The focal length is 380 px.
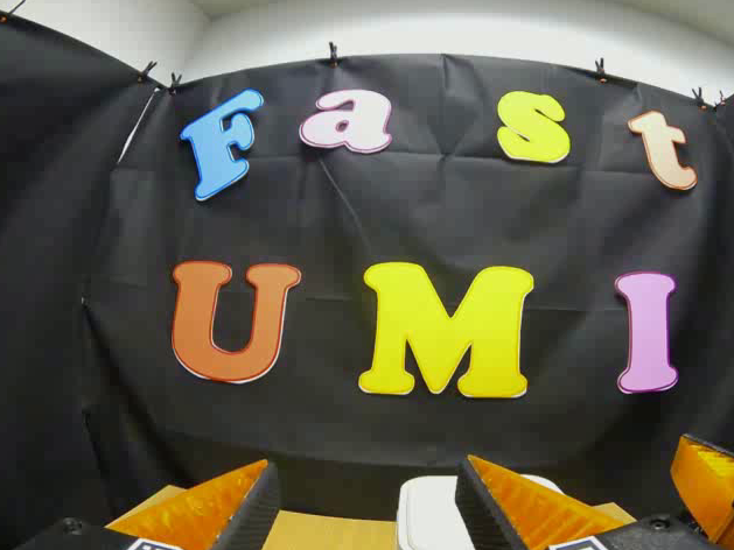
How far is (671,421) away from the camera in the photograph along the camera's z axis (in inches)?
22.35

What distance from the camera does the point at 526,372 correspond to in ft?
2.182

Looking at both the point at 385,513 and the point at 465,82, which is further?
the point at 465,82

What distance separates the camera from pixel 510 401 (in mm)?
656

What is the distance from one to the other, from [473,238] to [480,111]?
381 mm

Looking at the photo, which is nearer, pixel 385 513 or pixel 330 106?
pixel 385 513

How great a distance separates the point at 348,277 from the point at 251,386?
1.023 feet

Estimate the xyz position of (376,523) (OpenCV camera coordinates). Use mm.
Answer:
(15, 551, 579)

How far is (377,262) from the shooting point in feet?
2.411

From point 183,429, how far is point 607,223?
3.471 ft

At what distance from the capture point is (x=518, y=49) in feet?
2.927

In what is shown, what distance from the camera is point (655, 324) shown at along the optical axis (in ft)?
2.002

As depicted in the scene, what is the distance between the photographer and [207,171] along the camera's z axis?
2.652 feet

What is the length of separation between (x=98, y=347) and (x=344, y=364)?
577 millimetres

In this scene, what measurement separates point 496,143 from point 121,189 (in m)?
0.907

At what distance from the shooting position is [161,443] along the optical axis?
651mm

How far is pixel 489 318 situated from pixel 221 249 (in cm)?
58.0

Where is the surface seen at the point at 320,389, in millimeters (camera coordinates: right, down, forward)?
(-90, 247, 676)

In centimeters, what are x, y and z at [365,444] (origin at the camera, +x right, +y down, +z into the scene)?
(-0.4, 36.8, 64.7)

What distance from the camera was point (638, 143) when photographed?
0.727 meters

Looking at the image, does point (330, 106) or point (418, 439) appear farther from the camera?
point (330, 106)
